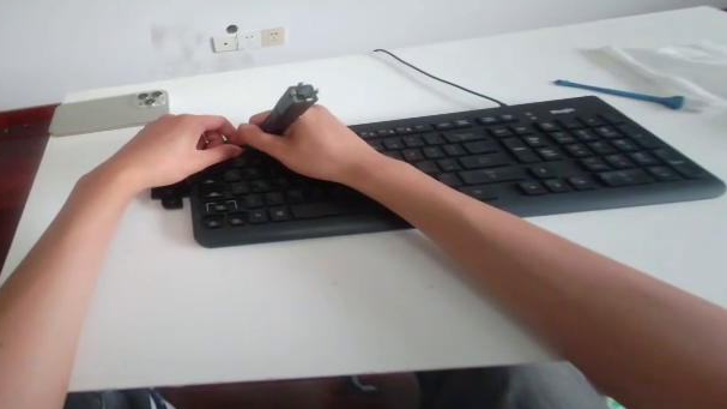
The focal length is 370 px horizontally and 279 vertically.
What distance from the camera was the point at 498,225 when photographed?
0.319m

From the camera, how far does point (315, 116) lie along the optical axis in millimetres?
324

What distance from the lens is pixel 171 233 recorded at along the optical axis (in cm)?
31.9

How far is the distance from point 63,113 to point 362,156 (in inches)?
15.27

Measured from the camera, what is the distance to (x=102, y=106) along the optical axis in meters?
0.393

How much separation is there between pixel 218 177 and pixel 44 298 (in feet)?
0.650

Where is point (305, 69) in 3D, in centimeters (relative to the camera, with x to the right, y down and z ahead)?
(-6.2, -23.8, 49.9)

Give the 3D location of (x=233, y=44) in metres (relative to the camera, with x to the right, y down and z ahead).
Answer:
(-0.399, -0.735, 1.177)

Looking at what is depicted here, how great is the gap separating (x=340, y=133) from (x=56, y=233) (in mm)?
250

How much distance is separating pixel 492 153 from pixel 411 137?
0.068m

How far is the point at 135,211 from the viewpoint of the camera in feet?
1.069

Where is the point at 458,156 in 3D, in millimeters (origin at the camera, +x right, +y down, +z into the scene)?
(83, -61, 411)

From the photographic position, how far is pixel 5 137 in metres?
1.311

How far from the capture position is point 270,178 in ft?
1.177

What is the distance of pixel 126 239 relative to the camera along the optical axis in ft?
1.003

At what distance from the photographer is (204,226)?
32.8cm

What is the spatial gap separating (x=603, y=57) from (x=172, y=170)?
541 mm
